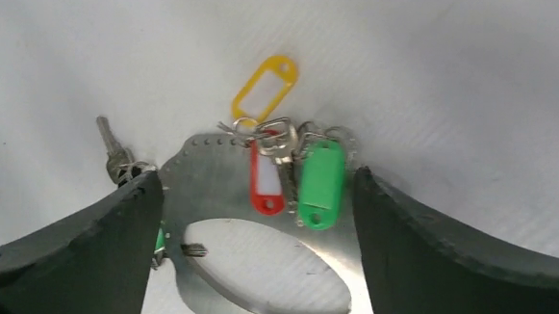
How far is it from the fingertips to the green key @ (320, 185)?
About 8.7 centimetres

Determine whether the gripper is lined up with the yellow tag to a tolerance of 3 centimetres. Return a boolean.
False

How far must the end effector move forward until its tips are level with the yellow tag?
About 9.8 centimetres

